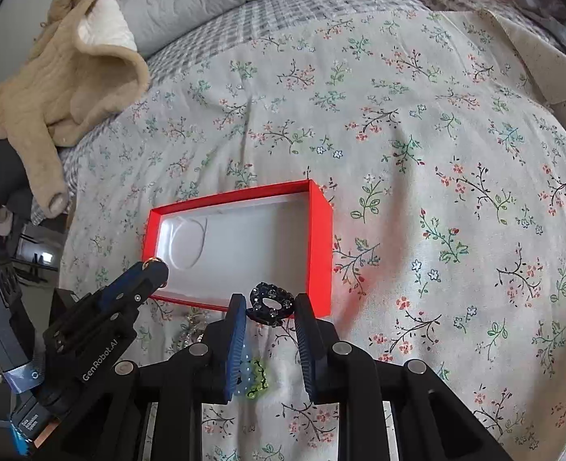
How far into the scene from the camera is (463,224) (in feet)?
0.561

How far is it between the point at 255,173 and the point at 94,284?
0.336 meters

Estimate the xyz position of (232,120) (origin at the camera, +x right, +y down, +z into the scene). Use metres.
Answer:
(-0.071, -0.160, 0.331)

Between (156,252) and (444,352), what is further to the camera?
(156,252)

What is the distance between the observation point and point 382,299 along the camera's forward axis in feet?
0.583

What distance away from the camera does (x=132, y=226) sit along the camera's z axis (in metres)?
0.329

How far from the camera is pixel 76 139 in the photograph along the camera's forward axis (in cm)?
58.8

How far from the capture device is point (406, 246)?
0.183m

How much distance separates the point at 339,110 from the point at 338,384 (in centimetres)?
26.5

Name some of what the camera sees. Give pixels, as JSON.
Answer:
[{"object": "beige blanket", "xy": [60, 82]}, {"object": "dark blue beaded ring", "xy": [272, 303]}]

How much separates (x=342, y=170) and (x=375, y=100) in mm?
104

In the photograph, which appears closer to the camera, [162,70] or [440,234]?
[440,234]

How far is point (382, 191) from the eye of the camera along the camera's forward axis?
8.17 inches

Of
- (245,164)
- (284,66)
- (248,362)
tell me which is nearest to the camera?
(248,362)

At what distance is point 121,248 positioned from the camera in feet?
1.058

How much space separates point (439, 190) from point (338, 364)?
0.184 meters

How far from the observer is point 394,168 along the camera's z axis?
207 millimetres

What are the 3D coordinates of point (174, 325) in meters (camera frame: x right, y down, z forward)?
(-0.122, 0.107, 0.248)
